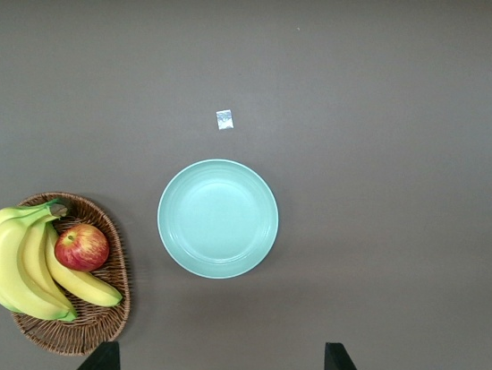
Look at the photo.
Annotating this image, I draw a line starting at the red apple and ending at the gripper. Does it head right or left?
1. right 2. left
1. right
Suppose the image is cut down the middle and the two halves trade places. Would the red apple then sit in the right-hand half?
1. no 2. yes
2. yes
